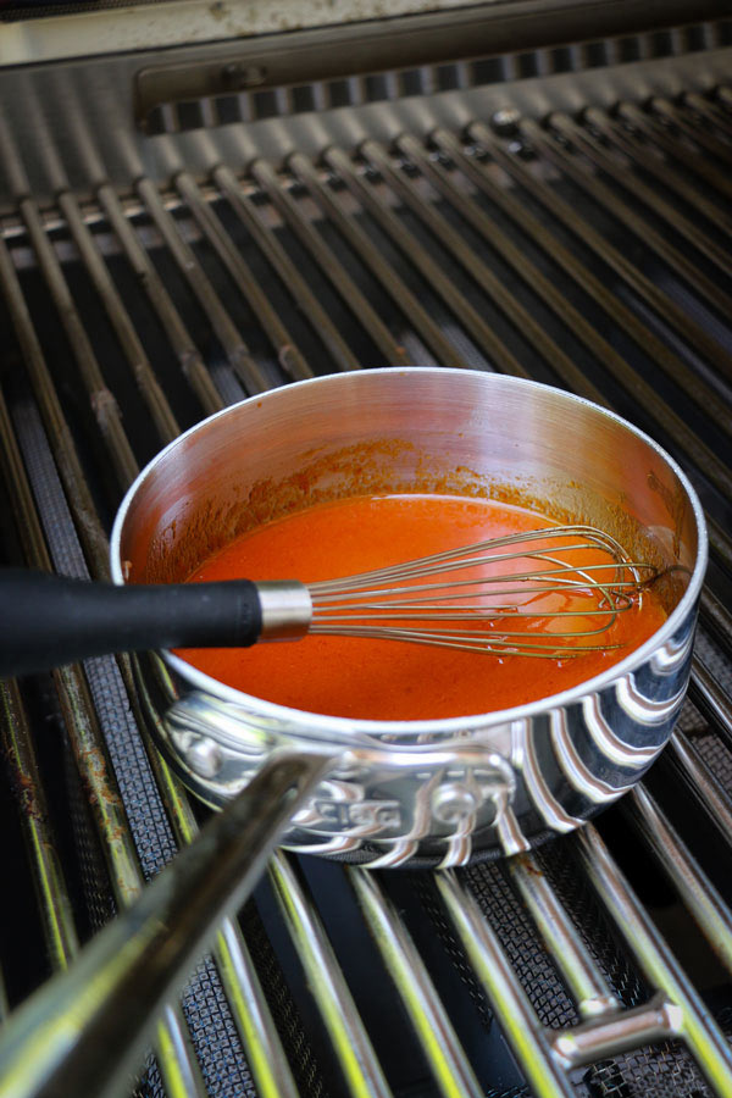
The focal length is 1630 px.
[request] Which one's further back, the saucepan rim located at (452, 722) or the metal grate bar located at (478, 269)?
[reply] metal grate bar
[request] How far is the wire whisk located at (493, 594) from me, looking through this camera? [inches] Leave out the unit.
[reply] 23.0
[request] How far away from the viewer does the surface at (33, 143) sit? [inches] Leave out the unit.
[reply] 34.8
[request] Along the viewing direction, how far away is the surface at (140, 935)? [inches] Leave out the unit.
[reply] 15.3
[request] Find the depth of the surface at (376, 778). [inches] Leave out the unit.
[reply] 18.8
